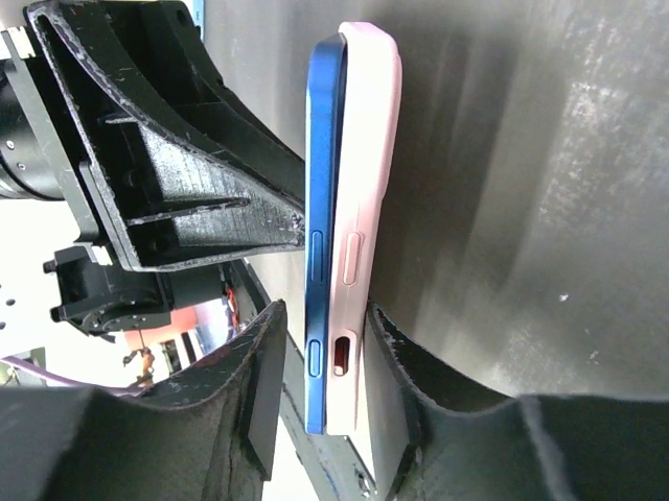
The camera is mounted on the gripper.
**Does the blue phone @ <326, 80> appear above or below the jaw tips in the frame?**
above

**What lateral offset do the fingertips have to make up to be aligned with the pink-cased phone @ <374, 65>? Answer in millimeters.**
right 13 millimeters

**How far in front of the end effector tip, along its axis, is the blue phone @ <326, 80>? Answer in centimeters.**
1.7 centimeters

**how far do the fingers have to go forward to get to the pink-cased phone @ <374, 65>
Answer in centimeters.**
1.7 centimeters

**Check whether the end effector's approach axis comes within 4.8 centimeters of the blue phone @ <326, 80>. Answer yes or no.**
no

